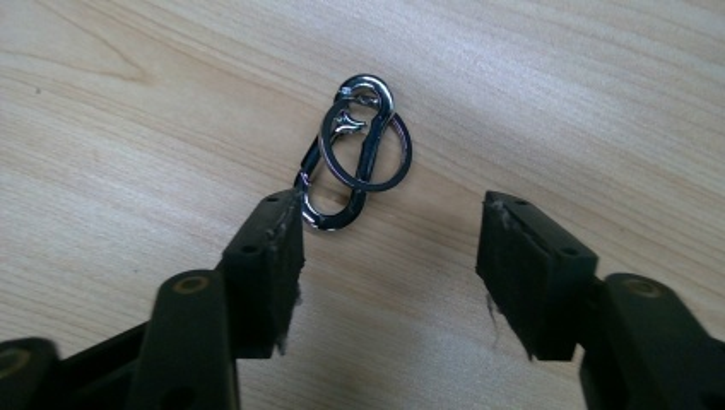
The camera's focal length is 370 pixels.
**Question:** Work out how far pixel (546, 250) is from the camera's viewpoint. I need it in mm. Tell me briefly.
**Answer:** It's roughly 71 millimetres from the lens.

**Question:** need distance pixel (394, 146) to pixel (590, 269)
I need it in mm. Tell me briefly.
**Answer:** approx 67 millimetres

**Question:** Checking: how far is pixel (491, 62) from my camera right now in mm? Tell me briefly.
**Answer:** Depth: 116 millimetres.

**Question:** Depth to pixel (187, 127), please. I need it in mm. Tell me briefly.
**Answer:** 116 millimetres from the camera.

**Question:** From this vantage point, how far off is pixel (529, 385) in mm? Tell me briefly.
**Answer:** It's roughly 126 millimetres from the lens.

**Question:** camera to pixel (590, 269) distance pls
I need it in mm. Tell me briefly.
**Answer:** It's 68 millimetres away.

